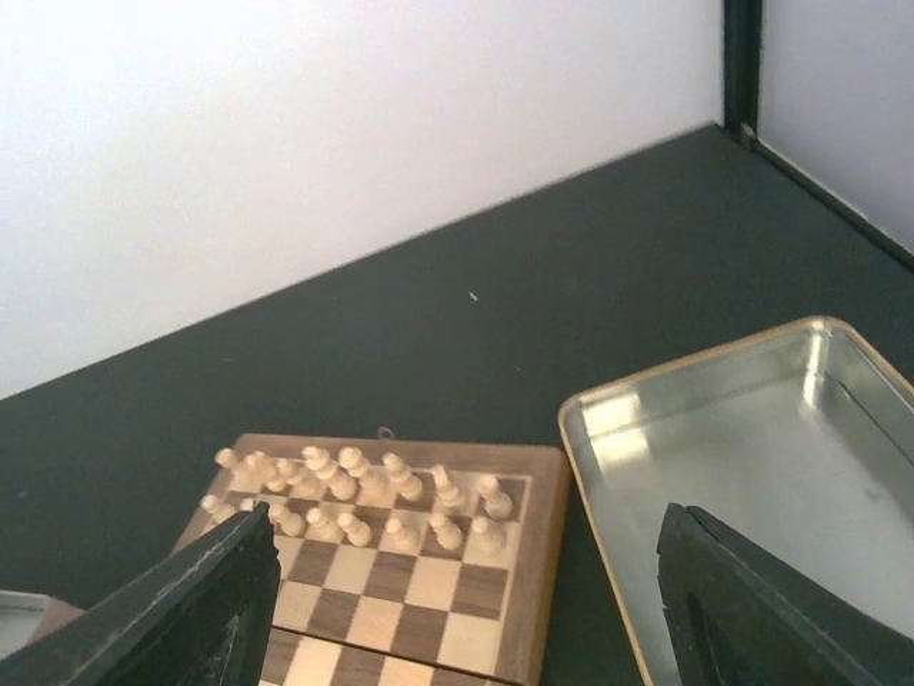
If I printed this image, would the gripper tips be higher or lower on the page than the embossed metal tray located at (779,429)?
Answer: Lower.
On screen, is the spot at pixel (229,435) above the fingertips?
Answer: Yes.
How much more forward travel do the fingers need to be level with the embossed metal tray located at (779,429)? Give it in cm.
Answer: 22.9 centimeters.
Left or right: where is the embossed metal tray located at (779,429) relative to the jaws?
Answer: Right.
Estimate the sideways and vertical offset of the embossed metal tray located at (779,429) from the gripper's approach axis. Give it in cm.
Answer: Right: 20.4 centimeters, down: 13.3 centimeters.
